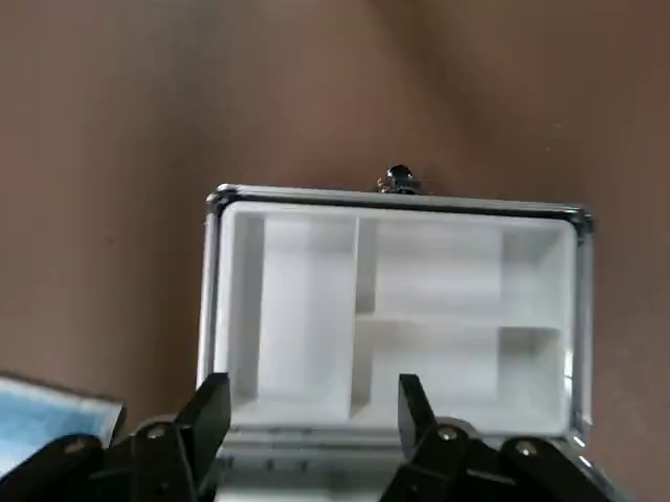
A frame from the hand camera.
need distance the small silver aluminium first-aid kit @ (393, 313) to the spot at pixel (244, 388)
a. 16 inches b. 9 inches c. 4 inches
c. 4 inches
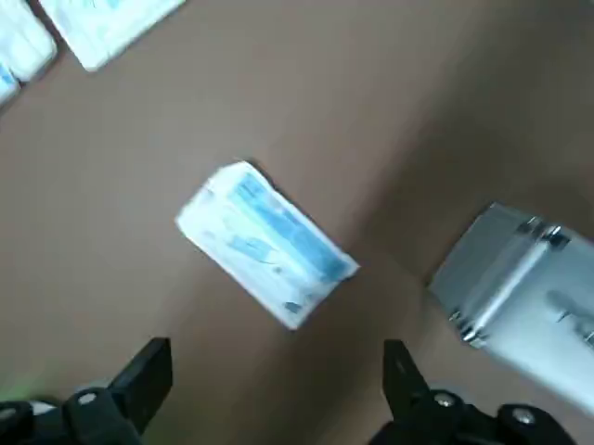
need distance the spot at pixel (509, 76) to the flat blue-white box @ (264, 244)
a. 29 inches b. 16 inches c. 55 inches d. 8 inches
b. 16 inches
